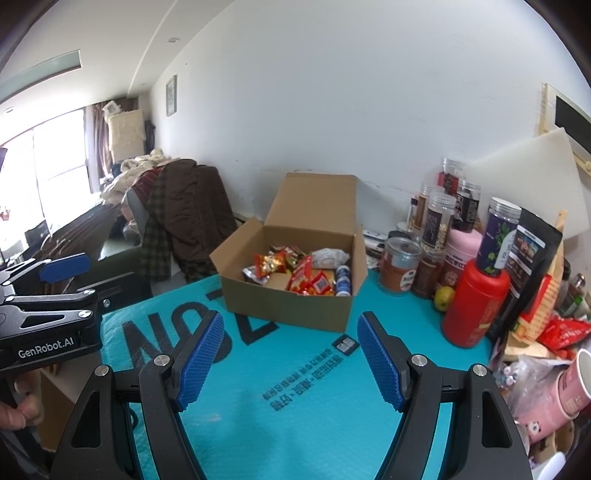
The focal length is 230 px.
**Question:** Ranking the small black tag located at (346, 346) and the spot at pixel (199, 224) by distance from the camera, which comes out farther?
(A) the spot at pixel (199, 224)
(B) the small black tag located at (346, 346)
**Answer:** A

**Question:** Who's farther from the camera here, the spot at pixel (115, 129) or the snack packets located at (307, 281)?
(A) the snack packets located at (307, 281)
(B) the spot at pixel (115, 129)
**Answer:** B

**Question:** Depth of the spot at pixel (344, 201) from the viewer?
(A) 17.7 centimeters
(B) 32.7 centimeters
(C) 111.6 centimeters
(D) 60.4 centimeters
**Answer:** D

**Question:** The spot at pixel (381, 67) is how far from the camera?
(A) 81.8 centimeters
(B) 45.1 centimeters
**Answer:** B

